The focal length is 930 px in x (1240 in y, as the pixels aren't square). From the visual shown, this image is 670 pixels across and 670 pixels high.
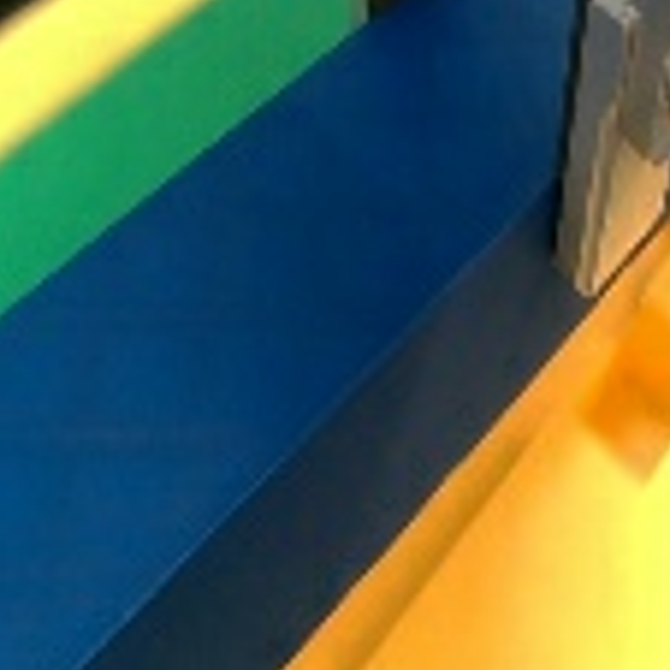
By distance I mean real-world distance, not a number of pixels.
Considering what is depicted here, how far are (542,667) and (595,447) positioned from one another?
0.131ft

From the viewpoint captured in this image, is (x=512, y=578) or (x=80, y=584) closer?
(x=80, y=584)

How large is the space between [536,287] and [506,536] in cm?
6.7

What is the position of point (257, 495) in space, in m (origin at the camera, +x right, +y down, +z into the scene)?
(-0.008, 0.013, 0.103)

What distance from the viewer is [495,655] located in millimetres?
178

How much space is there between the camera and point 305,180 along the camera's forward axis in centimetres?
12.6

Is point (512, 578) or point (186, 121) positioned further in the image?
point (186, 121)

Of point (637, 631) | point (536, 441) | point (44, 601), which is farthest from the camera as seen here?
point (536, 441)

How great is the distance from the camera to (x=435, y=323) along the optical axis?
0.117 m

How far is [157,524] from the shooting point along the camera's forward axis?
10.0 centimetres

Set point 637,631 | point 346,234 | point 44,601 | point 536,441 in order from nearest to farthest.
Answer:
point 44,601 → point 346,234 → point 637,631 → point 536,441

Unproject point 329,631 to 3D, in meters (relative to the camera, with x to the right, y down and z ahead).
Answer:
(-0.001, 0.046, 0.193)

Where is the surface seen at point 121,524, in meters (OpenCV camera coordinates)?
(-0.022, 0.015, 0.101)

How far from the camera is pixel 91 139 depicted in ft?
0.685

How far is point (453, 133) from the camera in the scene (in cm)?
13.0

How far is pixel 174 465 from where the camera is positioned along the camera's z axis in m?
0.104

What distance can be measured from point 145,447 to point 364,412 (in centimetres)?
2.6

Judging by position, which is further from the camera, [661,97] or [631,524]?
[631,524]

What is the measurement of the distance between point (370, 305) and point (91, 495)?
36 millimetres

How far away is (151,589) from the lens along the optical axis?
96mm

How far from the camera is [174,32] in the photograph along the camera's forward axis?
0.735 ft

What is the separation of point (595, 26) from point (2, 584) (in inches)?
3.08
